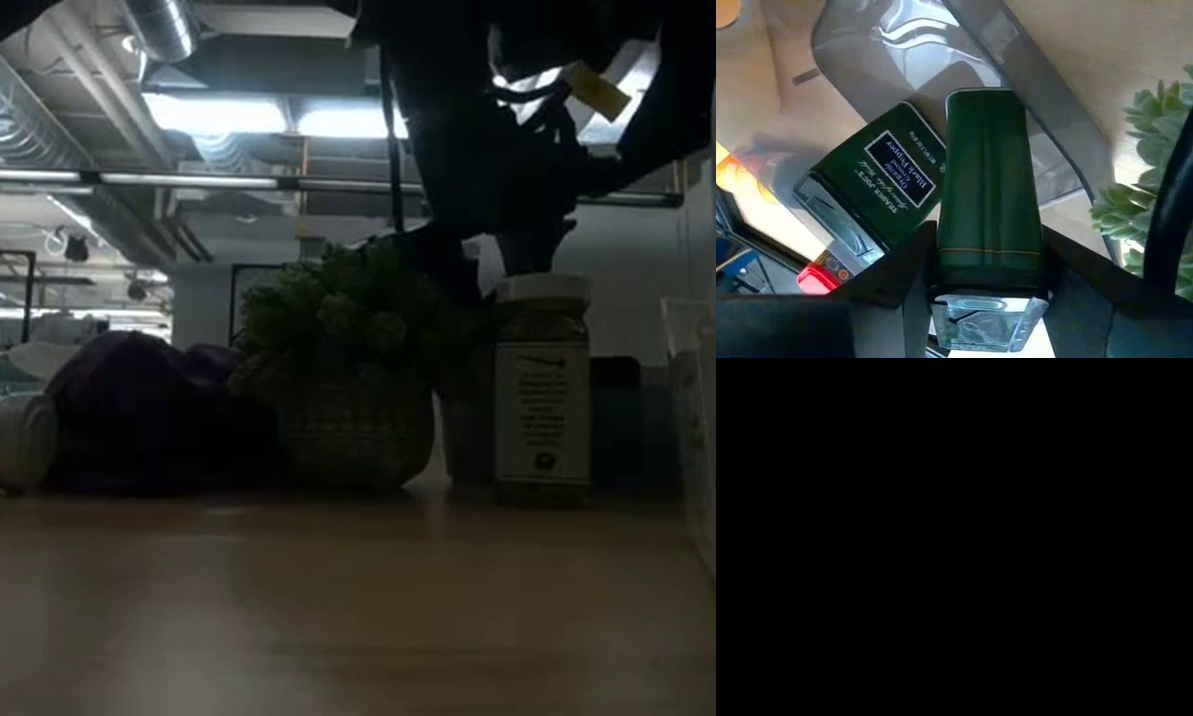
Operator: Which is the more distant of pixel (802, 88) and pixel (926, 259)? Tell me briefly.
Robot: Pixel (802, 88), it's more distant.
Operator: Next: pixel (785, 190) or the dark green tin at (988, 179), which is closer to the camera? Tell me briefly.
Robot: The dark green tin at (988, 179) is closest.
Operator: Pixel (734, 218) and pixel (908, 66): which of them is farther from the lens? Tell me briefly.
Robot: Pixel (734, 218), I'd say.
Operator: Pixel (1156, 33) and pixel (786, 64): which one is nearer to the camera? Tell me briefly.
Robot: Closer: pixel (1156, 33)
Operator: how far is it pixel (926, 259) to the dark green tin at (988, 179)
Use mm. Tell me briefly.
Robot: roughly 29mm
